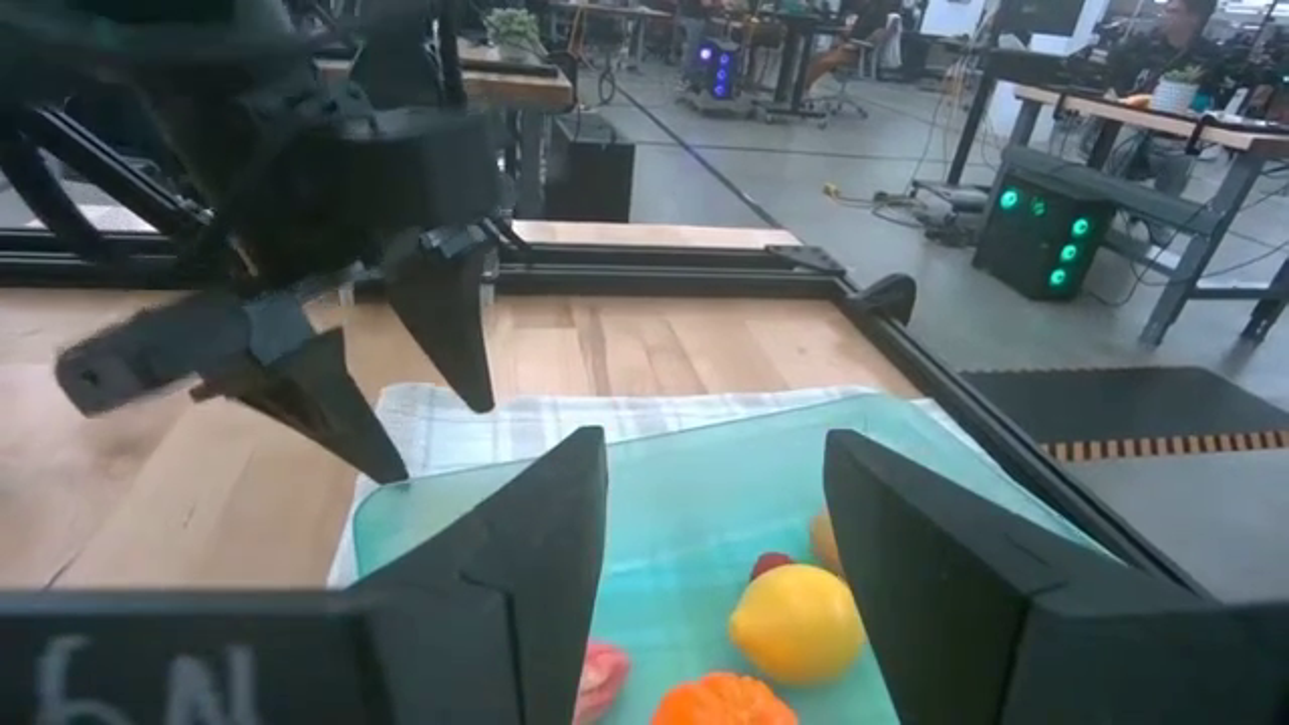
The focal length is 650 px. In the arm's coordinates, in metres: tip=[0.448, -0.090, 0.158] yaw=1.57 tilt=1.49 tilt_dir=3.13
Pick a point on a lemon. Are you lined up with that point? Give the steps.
Lemon: at (800, 617)
Spot straight below the gripper: below the picture
Offset right in the picture ≈ 0.062 m
Offset up in the picture ≈ 0.085 m
Picture right, in the arm's axes = (cos(yaw), sin(yaw)) = (cos(1.57), sin(1.57)) = (0.001, 1.000)
Picture up, in the arm's axes = (-sin(yaw), cos(yaw)) = (-1.000, 0.001)
Move = offset right × picture right + offset up × picture up = 0.062 × (0.001, 1.000) + 0.085 × (-1.000, 0.001) = (-0.085, 0.062) m
New position = tip + move = (0.448, -0.090) + (-0.085, 0.062) = (0.363, -0.028) m
Distance to move = √((-0.085)² + 0.062²) = 0.105 m
Lined up (within 0.02 m)? 0.105 ≥ 0.02, so no
